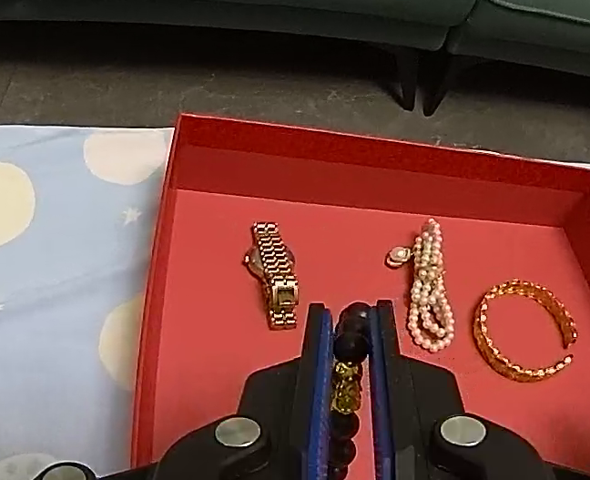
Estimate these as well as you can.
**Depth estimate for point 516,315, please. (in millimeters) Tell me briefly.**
Looks like 274 mm.

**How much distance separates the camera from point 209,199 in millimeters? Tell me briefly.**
285 mm from the camera.

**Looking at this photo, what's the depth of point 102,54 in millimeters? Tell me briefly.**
986 mm, roughly.

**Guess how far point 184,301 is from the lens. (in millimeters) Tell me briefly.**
Maybe 245 mm.

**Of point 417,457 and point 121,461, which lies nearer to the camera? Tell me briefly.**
Pretty sure it's point 417,457.

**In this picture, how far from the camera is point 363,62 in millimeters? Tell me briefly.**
The camera is 1127 mm from point 363,62.

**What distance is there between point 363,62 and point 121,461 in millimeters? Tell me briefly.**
Somewhere around 1057 mm.

